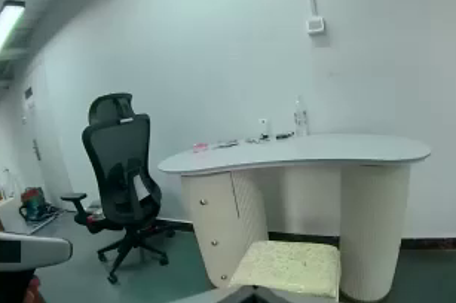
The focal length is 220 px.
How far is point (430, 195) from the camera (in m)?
1.05
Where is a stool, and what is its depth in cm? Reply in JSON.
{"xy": [293, 266], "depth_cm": 70.4}
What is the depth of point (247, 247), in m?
1.05
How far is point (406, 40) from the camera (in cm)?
85.6
